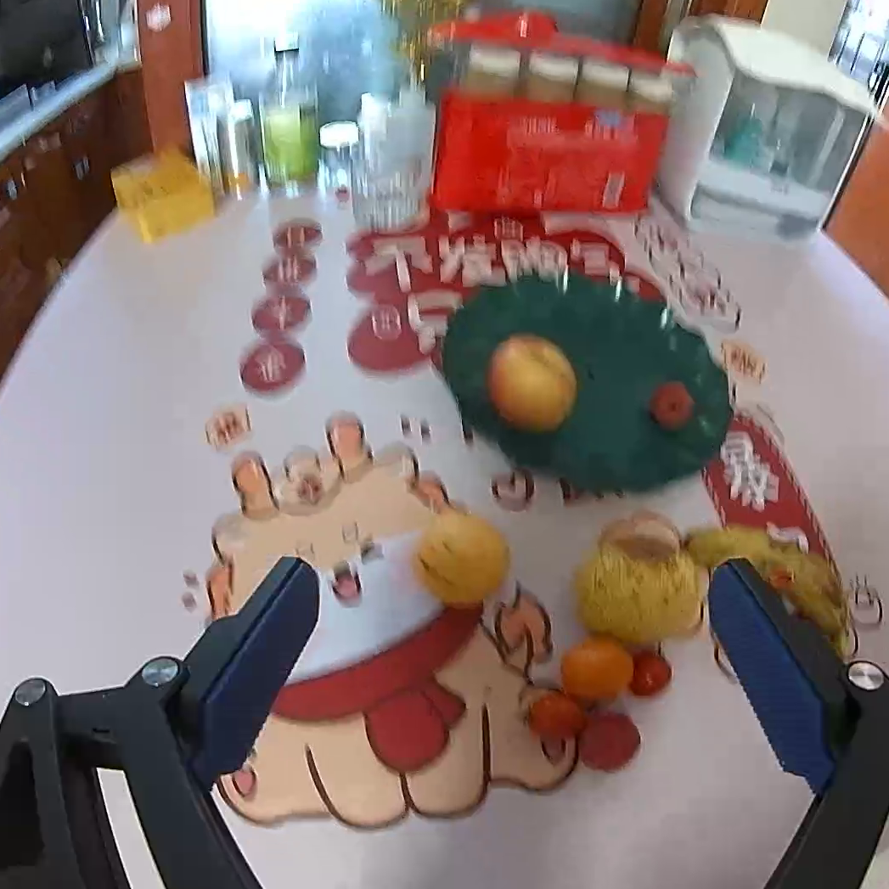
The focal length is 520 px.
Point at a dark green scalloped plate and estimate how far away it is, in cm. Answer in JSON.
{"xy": [626, 343], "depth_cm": 45.4}
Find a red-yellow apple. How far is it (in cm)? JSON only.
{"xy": [531, 381], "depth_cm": 34.1}
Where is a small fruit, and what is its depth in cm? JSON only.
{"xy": [597, 669], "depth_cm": 24.9}
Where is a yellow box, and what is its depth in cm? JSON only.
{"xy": [163, 194], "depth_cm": 47.0}
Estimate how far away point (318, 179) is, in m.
0.59
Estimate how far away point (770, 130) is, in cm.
53.9
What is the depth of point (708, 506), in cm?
36.8
